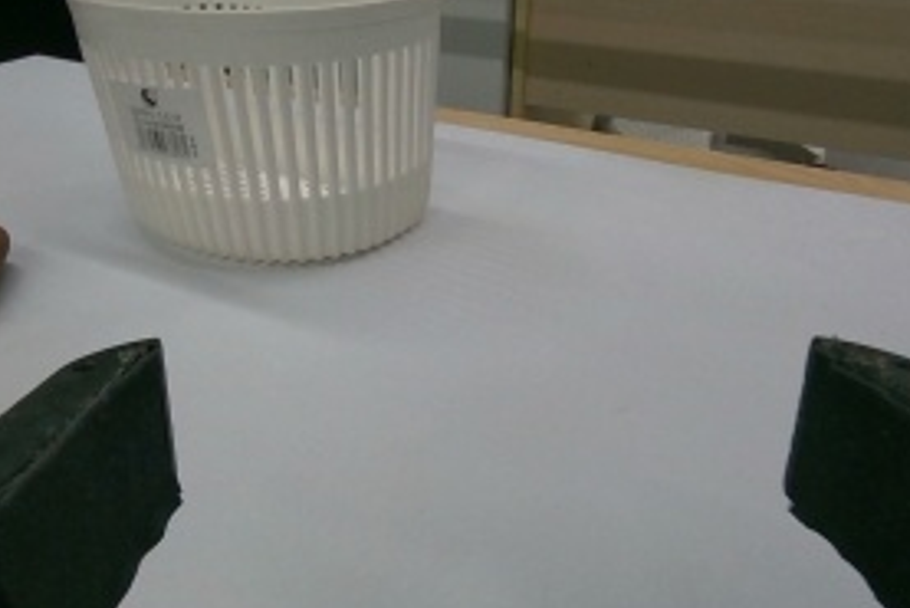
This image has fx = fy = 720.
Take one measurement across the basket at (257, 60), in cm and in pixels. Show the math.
Actual size ≈ 13.9 cm
Edge pixels: (112, 146), (434, 52)
Size in the image = √((434 - 112)² + (146 - 52)²) = 335 px
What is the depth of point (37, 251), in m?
0.314
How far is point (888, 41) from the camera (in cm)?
117.1
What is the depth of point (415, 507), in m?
0.187
